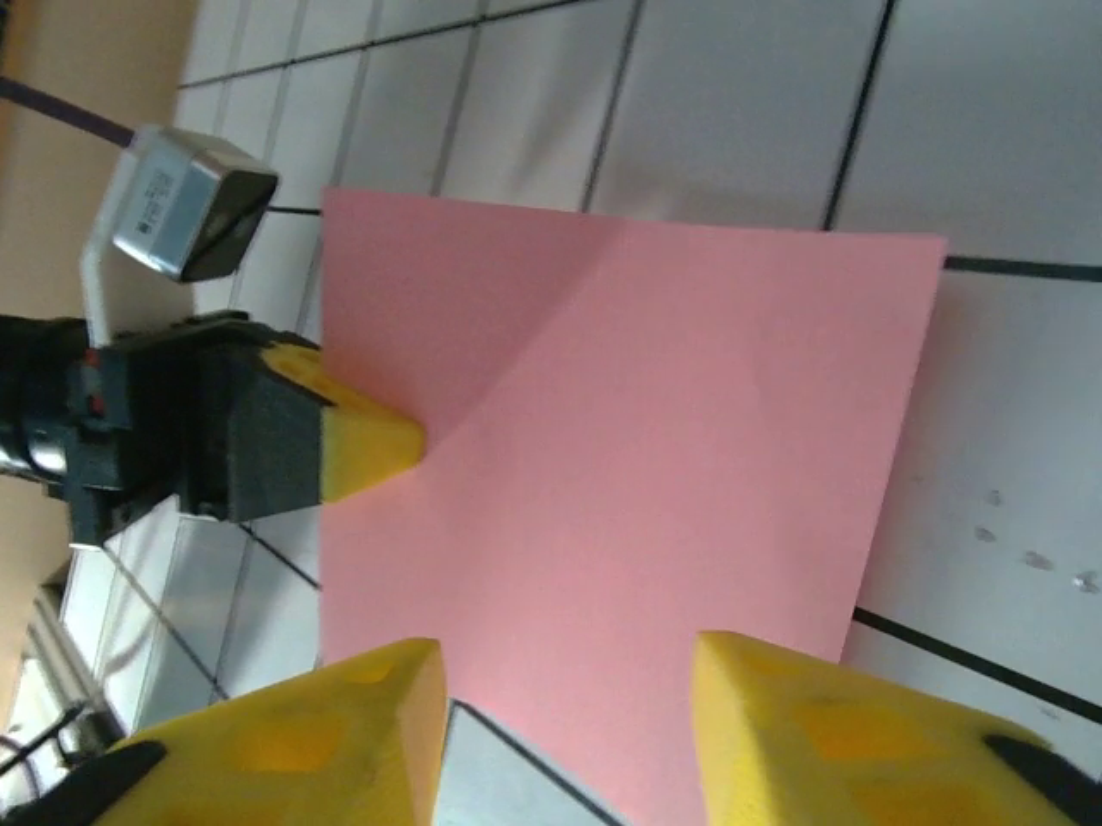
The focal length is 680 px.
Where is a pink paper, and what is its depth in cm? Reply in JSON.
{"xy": [660, 405], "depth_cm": 21.4}
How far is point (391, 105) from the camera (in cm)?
37.3
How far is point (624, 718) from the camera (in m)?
0.233
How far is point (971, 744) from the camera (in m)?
0.061
